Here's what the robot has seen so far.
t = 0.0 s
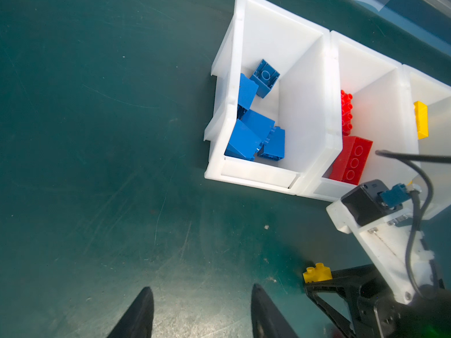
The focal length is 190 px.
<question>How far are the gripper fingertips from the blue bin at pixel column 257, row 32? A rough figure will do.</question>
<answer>Distance from the fingertips to the blue bin at pixel column 257, row 32: 10in.</answer>
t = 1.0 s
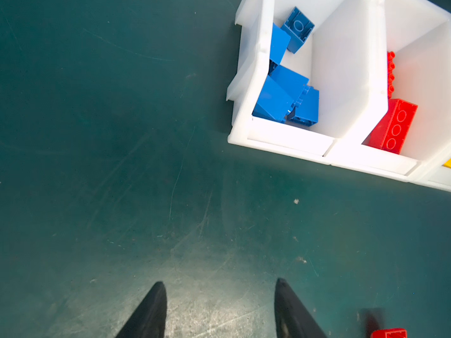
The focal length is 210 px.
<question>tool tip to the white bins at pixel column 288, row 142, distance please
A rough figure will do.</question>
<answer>The distance separating the white bins at pixel column 288, row 142 from the fingertips is 6in.</answer>
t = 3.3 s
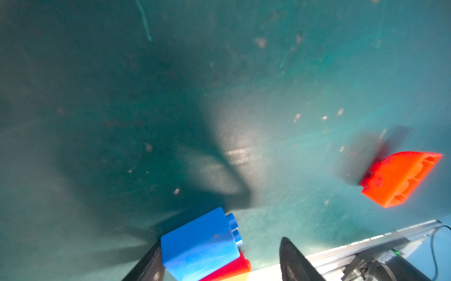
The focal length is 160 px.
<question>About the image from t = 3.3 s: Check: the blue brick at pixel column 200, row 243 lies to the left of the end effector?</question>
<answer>yes</answer>
